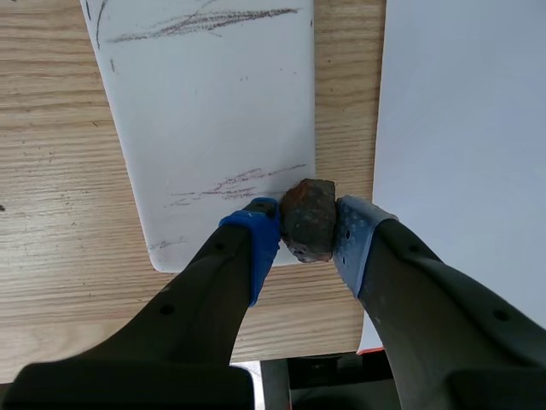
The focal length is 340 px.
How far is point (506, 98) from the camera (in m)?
0.12
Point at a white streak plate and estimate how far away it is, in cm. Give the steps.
Location: (214, 111)
Edges: (118, 136), (313, 134)
Size in pixels = √((313 − 118)² + (136 − 134)²) = 195 px
Actual size ≈ 5.8 cm
Distance = focal length × actual size / size in pixels = 340 × 5.8 / 195 = 10.1 cm
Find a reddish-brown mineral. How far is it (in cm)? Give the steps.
Location: (310, 212)
Edges: (280, 220), (335, 220)
Size in pixels = 335 − 280 = 55 px
Actual size ≈ 2.1 cm
Distance = focal length × actual size / size in pixels = 340 × 2.1 / 55 = 13.0 cm
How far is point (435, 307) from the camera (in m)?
0.08
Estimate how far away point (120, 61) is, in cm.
8.9
